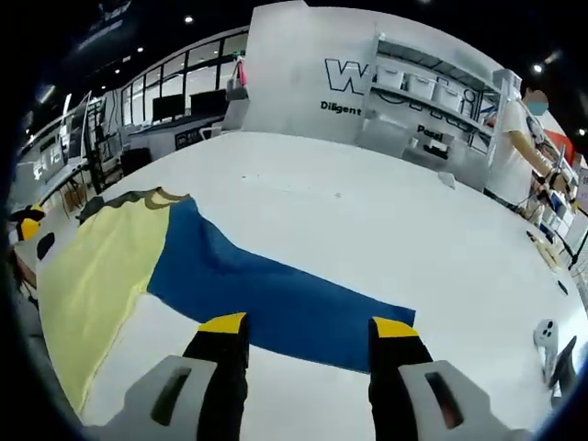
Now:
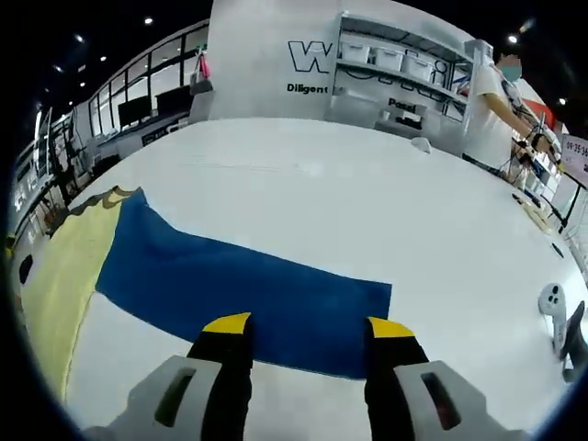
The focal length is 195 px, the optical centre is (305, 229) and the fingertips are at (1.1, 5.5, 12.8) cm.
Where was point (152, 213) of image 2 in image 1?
[208, 226]
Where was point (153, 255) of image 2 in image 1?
[209, 266]
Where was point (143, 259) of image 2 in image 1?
[198, 268]
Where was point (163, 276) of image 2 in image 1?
[222, 287]
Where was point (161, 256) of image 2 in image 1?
[216, 268]
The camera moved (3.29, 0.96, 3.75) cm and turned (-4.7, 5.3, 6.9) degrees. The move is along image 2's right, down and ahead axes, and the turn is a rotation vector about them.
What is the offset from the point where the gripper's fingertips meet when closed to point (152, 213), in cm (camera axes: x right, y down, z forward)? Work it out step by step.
In image 1: (208, 226)
Lens distortion: too large to triangulate
Depth ≈ 20.0 cm
Right of the camera ≈ -20.3 cm
Down from the camera ≈ -2.2 cm
Offset = (right, down, depth) - fingertips = (-20.3, -2.2, 20.0) - (1.1, 5.5, 12.8) = (-21.4, -7.7, 7.2) cm
If I closed now, would that point be between the fingertips? no
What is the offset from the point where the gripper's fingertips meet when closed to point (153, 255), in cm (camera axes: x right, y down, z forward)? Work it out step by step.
In image 1: (209, 266)
Lens distortion: too large to triangulate
Depth ≈ 16.3 cm
Right of the camera ≈ -16.5 cm
Down from the camera ≈ 2.8 cm
Offset = (right, down, depth) - fingertips = (-16.5, 2.8, 16.3) - (1.1, 5.5, 12.8) = (-17.6, -2.7, 3.5) cm
If I closed now, would that point be between the fingertips? no
